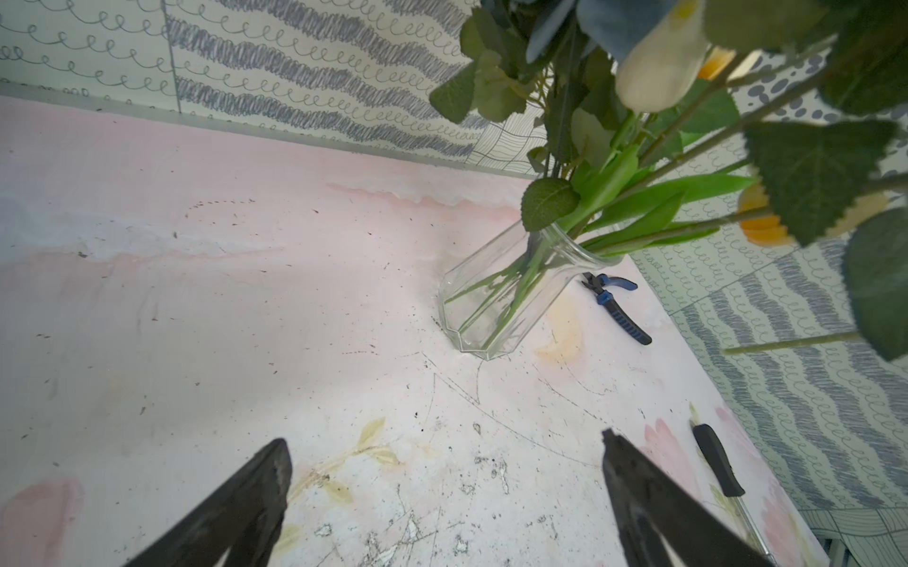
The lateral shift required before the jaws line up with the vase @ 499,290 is 49 mm right.
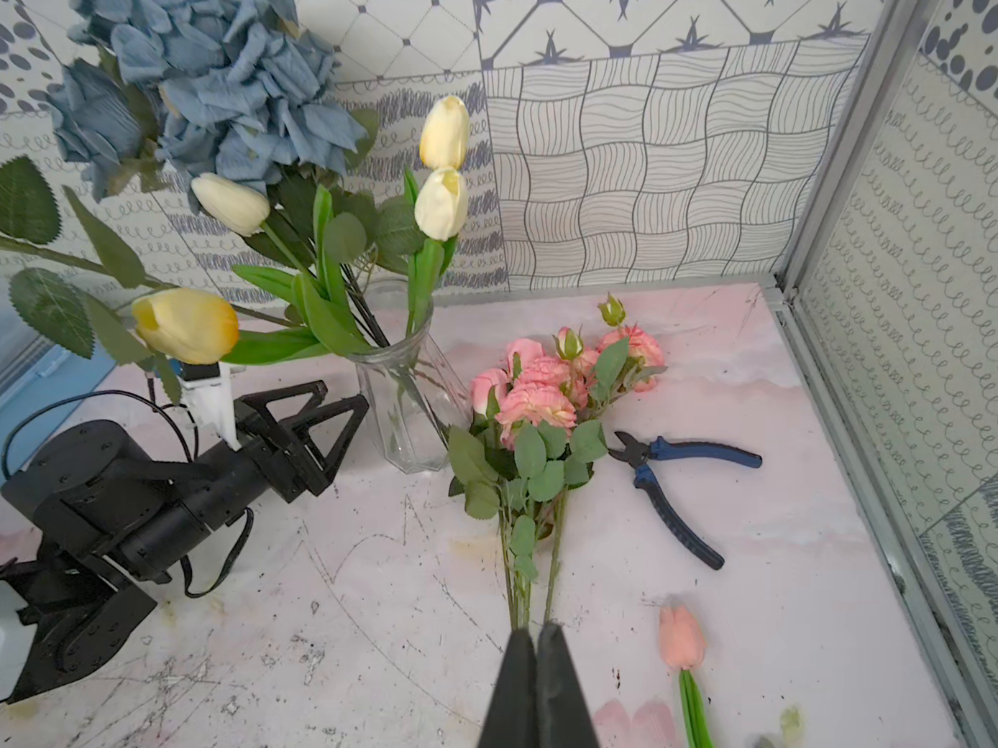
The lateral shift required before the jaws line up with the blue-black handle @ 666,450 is 139 mm right.
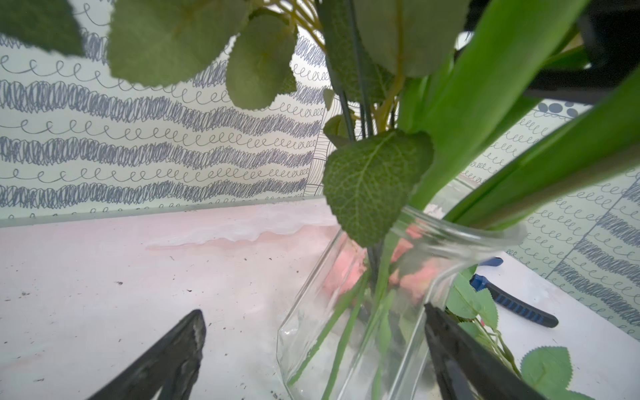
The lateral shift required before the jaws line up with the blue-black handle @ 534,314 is 305 mm right.
